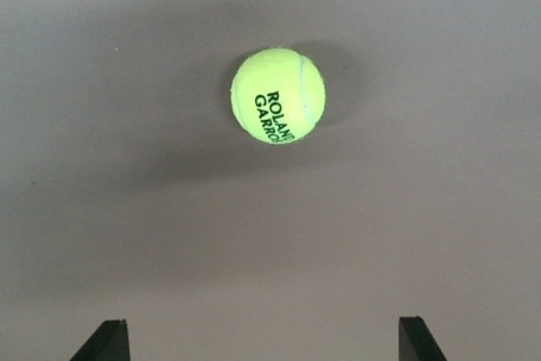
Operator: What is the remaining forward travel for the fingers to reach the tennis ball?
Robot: approx. 6.4 inches
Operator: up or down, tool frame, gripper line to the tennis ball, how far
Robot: 3.6 inches up
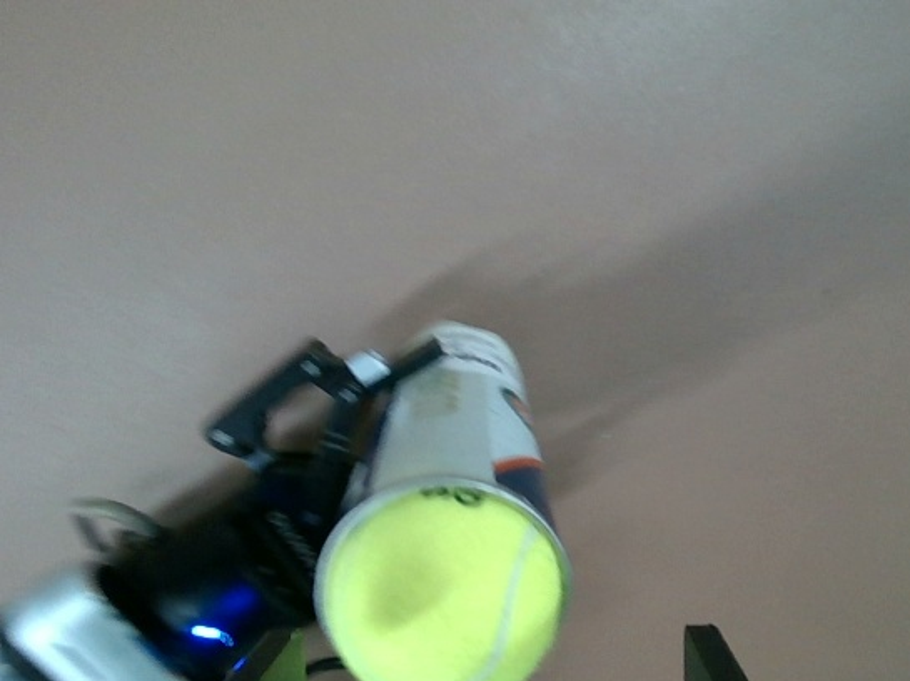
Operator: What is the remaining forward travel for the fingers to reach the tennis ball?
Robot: approx. 0.7 inches
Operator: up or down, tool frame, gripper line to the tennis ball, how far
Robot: 0.3 inches up
